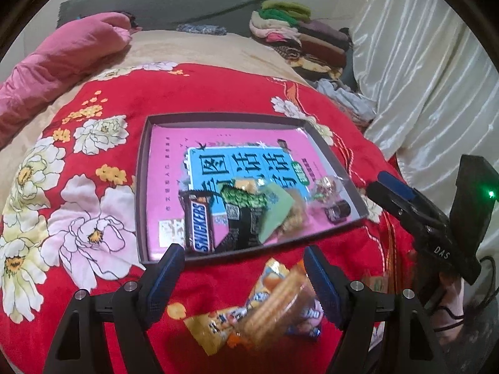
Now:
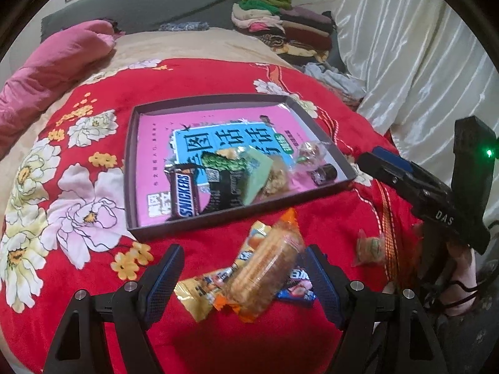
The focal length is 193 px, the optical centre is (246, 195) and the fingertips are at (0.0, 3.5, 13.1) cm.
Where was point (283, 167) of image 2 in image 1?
[300, 203]
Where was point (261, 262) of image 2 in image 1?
[277, 306]
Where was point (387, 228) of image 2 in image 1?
[390, 265]
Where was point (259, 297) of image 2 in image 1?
[271, 337]
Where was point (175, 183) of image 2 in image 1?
[190, 212]
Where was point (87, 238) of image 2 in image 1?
[93, 263]
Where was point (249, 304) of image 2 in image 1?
[262, 344]
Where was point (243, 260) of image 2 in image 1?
[259, 302]
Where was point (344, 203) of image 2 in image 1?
[354, 241]
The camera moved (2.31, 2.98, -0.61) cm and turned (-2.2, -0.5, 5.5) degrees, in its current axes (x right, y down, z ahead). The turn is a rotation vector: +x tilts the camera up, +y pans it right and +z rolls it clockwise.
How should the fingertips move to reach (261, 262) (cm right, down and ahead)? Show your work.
Same point in image 1: (277, 306)
Lens distortion: too large to triangulate
Depth by eye ≈ 15.0 cm
Right of the camera ≈ 1.3 cm
Down from the camera ≈ 5.4 cm
From the fingertips = (right, down, depth) - fingertips = (1.3, 5.4, 15.0) - (0.0, 3.5, 13.1) = (1.3, 1.9, 1.9) cm
Is that point where the fingertips would close? no
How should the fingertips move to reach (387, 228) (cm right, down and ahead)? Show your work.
Same point in image 1: (390, 265)
Lens distortion: too large to triangulate
Depth by eye ≈ 24.3 cm
Right of the camera ≈ 22.3 cm
Down from the camera ≈ 5.1 cm
From the fingertips = (right, down, depth) - fingertips = (22.3, 5.1, 24.3) - (0.0, 3.5, 13.1) = (22.3, 1.6, 11.2) cm
Is that point where the fingertips would close? no
